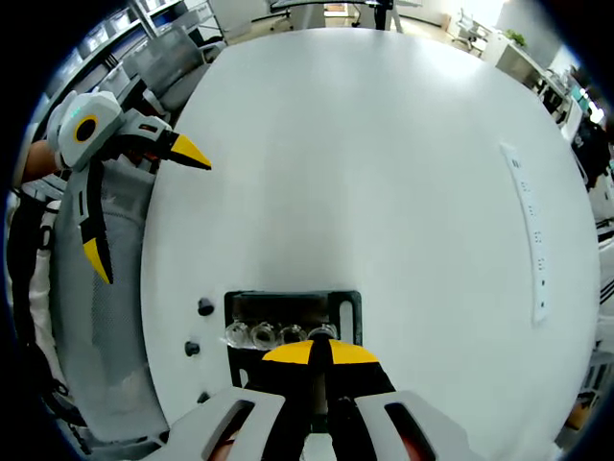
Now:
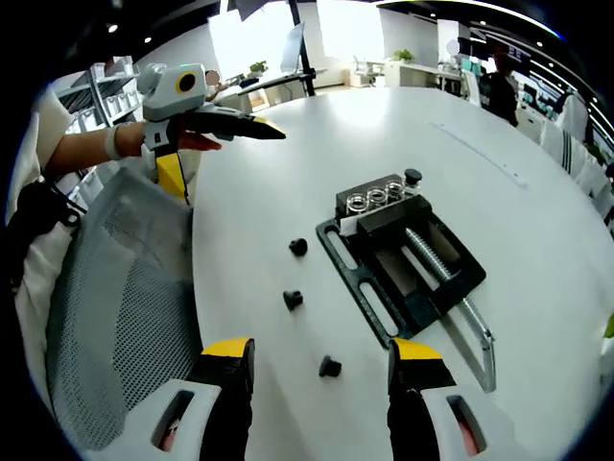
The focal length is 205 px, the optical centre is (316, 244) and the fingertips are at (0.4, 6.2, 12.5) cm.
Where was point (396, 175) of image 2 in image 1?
[323, 300]
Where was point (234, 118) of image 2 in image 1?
[152, 142]
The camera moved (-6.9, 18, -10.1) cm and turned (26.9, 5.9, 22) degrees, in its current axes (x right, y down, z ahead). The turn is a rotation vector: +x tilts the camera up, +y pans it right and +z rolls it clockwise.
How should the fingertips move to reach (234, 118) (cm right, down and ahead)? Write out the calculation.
Same point in image 1: (152, 142)
Lens distortion: too large to triangulate
Depth ≈ 20.7 cm
Right of the camera ≈ -10.4 cm
Down from the camera ≈ -15.9 cm
From the fingertips = (right, down, depth) - fingertips = (-10.4, -15.9, 20.7) - (0.4, 6.2, 12.5) = (-10.8, -22.1, 8.2) cm
If I closed now, would that point be between the fingertips? no
